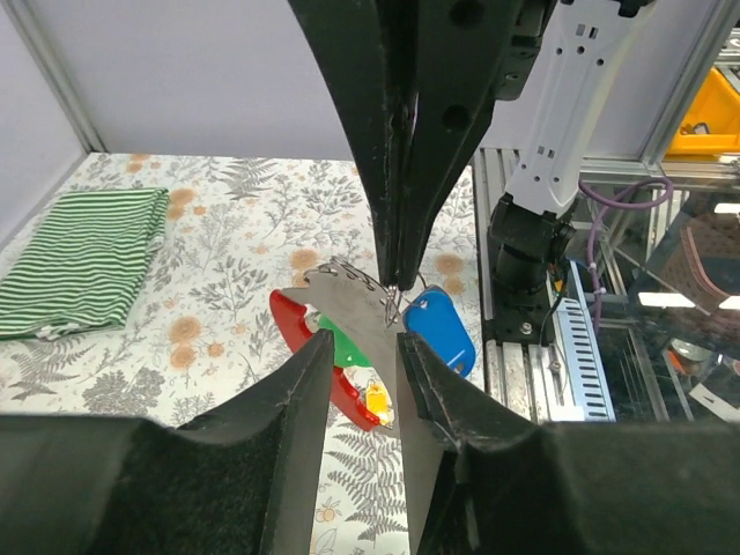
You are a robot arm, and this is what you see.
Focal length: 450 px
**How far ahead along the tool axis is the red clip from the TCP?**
About 0.050 metres.

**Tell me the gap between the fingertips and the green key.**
About 0.079 metres straight-line.

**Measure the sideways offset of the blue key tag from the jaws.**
That's 0.028 metres to the right.

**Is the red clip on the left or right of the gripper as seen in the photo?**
Should be left.

